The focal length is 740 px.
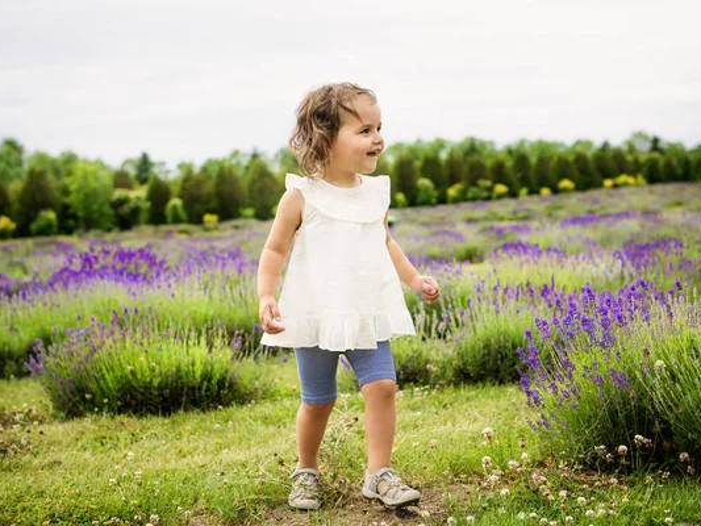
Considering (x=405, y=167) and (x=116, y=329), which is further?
(x=405, y=167)

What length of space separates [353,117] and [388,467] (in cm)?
137

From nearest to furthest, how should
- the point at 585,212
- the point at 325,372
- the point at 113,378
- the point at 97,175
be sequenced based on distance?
the point at 325,372
the point at 113,378
the point at 585,212
the point at 97,175

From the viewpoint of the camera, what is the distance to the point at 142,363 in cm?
461

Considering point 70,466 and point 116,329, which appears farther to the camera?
point 116,329

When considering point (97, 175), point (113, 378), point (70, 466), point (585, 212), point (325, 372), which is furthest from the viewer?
point (97, 175)

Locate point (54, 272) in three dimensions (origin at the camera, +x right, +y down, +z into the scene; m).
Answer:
(-3.47, 0.12, 8.67)

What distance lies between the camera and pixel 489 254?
933 cm

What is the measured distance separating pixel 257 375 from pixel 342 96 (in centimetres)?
279

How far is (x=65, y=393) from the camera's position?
4.80m

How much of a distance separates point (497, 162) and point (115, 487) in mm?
37549

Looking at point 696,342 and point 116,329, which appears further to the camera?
point 116,329

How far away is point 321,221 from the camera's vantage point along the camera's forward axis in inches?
115

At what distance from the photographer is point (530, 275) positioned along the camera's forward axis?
274 inches

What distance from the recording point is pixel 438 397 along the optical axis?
4.67 meters

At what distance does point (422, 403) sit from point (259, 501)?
5.85 ft

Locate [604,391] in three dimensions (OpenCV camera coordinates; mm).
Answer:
(1034, 522, 2999)

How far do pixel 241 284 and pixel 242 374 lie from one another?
1.72 meters

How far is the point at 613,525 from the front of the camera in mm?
2502

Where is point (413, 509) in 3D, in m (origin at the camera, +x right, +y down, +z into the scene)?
(0.24, 0.93, 2.77)

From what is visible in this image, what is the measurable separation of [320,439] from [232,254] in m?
7.14

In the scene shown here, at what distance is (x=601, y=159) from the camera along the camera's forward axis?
4384 centimetres

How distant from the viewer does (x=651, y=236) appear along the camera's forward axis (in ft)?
33.6
